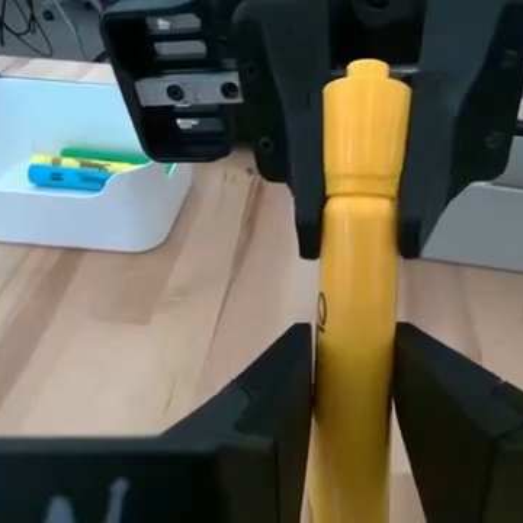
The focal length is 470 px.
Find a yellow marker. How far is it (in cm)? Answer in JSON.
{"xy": [368, 99], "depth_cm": 9.9}
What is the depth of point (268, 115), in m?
0.148
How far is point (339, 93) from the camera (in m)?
0.102
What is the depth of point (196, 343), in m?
0.322
